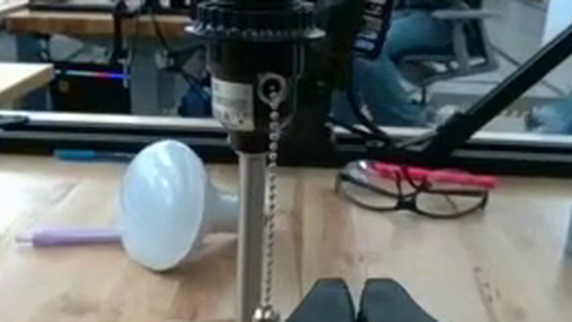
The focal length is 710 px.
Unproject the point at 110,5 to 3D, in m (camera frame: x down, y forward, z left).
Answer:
(-0.495, 2.290, 0.559)

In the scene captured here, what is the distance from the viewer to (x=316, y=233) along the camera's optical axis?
0.59 m

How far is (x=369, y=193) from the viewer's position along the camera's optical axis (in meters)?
0.68

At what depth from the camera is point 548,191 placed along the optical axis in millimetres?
711

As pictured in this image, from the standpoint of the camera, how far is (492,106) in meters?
0.73

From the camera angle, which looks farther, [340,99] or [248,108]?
[340,99]

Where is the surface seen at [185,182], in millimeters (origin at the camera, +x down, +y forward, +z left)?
(16, 509, 72)

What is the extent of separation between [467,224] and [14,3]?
202.6 centimetres

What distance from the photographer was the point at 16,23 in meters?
2.13

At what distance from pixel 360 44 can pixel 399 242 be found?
164 mm

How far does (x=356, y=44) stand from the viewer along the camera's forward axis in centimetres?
58.2

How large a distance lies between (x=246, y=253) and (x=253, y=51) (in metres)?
0.09

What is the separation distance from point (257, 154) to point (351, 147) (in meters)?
0.48

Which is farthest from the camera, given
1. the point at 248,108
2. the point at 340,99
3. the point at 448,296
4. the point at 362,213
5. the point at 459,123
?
the point at 340,99

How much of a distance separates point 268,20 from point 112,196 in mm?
433

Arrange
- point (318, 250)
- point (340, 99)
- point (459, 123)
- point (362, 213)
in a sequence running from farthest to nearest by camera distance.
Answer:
point (340, 99)
point (459, 123)
point (362, 213)
point (318, 250)

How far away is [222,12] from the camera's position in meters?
0.26

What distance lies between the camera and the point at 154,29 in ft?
6.88

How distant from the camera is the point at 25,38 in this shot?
7.734 ft

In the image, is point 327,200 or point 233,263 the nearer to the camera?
point 233,263

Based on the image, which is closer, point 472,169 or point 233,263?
point 233,263

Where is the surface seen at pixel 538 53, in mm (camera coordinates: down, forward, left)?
(-108, 720, -255)

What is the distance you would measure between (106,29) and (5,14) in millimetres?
299
